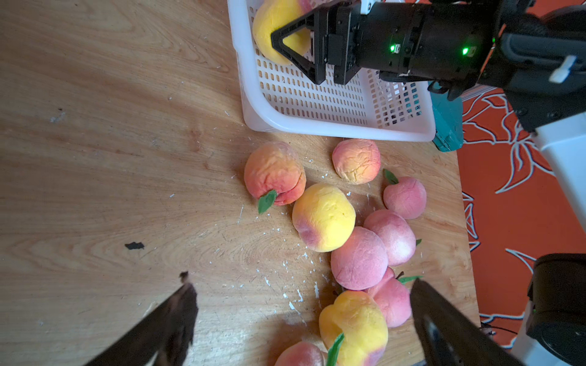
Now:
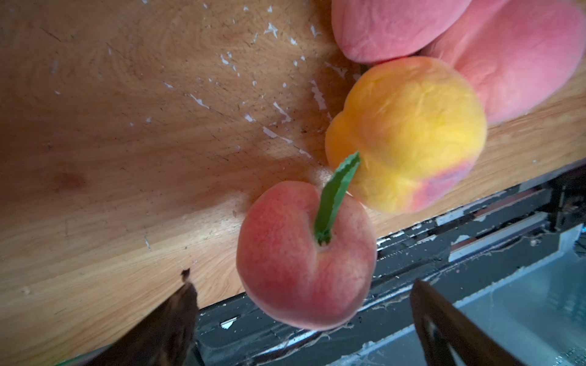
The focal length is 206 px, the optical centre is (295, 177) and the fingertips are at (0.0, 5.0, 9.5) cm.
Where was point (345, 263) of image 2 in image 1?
out of view
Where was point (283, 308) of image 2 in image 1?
out of view
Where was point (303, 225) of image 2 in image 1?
out of view
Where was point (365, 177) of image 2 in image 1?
[345, 347]
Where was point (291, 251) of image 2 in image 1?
out of view
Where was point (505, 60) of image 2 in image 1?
[390, 303]
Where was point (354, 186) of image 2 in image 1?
[340, 351]
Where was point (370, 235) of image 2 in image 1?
out of view
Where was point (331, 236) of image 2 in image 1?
out of view
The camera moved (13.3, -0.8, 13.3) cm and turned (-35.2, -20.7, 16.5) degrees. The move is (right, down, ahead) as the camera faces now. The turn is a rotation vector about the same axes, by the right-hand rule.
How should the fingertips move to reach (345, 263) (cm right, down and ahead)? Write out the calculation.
Match in image 1: out of view, so can't triangulate
Estimated depth ≈ 10.4 cm
Right of the camera ≈ 2.5 cm
Down from the camera ≈ 4.1 cm
Offset = (right, down, depth) - fingertips = (2.5, 4.1, 10.4) - (0.0, 5.0, 9.5) = (2.5, -0.9, 0.9) cm
Between the fingers? maybe
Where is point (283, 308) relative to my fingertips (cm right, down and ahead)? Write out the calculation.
Match in image 1: out of view, so can't triangulate
Estimated depth ≈ 9.8 cm
Right of the camera ≈ -0.6 cm
Down from the camera ≈ 5.8 cm
Offset = (right, down, depth) - fingertips = (-0.6, 5.8, 9.8) - (0.0, 5.0, 9.5) = (-0.6, 0.8, 0.3) cm
Between the fingers? yes
